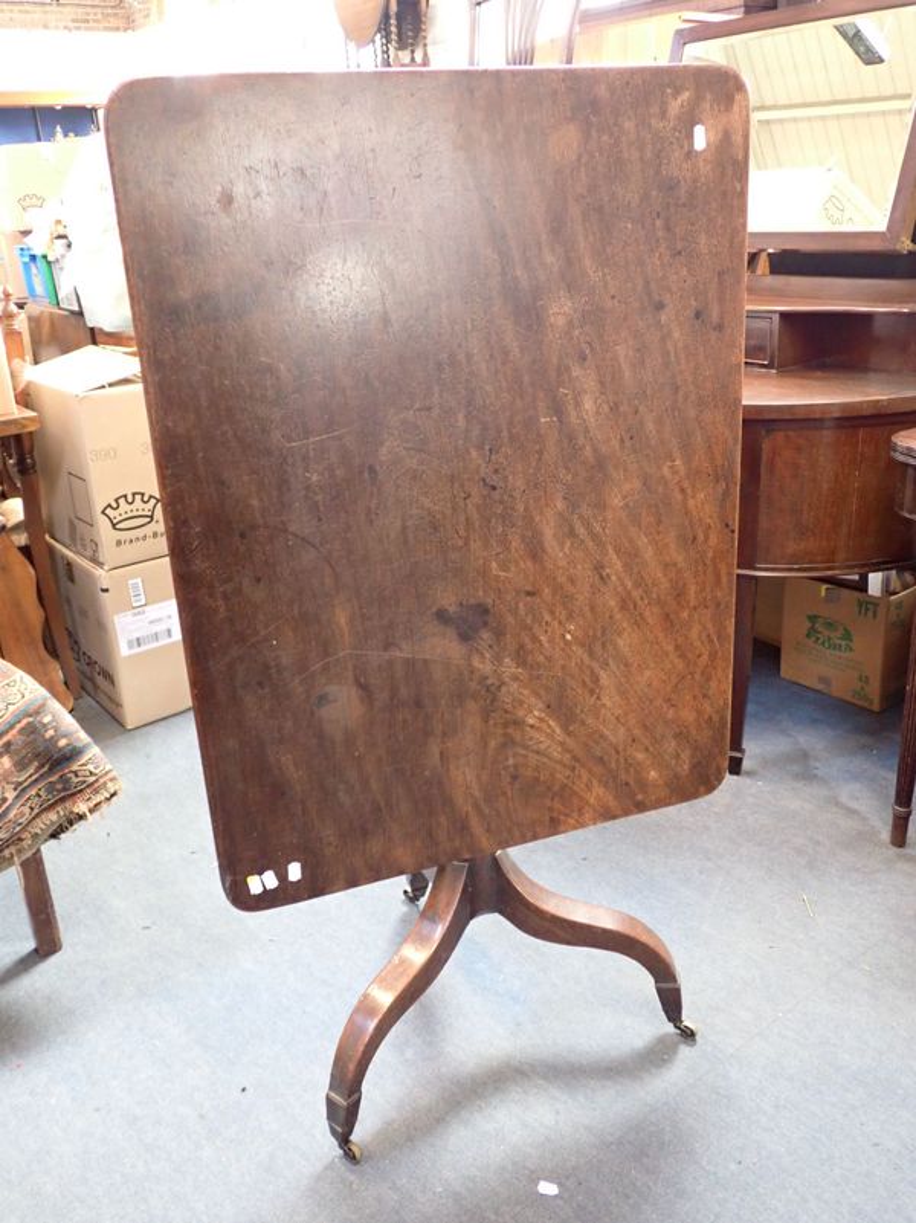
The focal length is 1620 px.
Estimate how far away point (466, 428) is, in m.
1.710
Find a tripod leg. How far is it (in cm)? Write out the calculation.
Location: (397, 994)
Edge pixels: (330, 1129), (467, 863)
Size in pixels = √((467 - 330)² + (1129 - 863)²) = 299 px
True size ≈ 37.2 cm
Distance from the camera = focal length · true size / size in pixels = 1620 · 37.2 / 299 = 201.6 cm
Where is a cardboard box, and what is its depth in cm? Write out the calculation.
Location: (96, 457)
Edge pixels: (77, 350), (118, 567)
Size in pixels = √((118 - 77)² + (567 - 350)²) = 221 px
True size ≈ 40.6 cm
Distance from the camera = focal length · true size / size in pixels = 1620 · 40.6 / 221 = 297.6 cm
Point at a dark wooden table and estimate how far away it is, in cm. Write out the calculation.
Location: (445, 474)
Edge pixels: (353, 1153), (429, 77)
Size in pixels = √((429 - 353)² + (1153 - 77)²) = 1079 px
True size ≈ 114.5 cm
Distance from the camera = focal length · true size / size in pixels = 1620 · 114.5 / 1079 = 171.9 cm
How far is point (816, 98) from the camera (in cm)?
269.0
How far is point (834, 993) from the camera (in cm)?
223.1
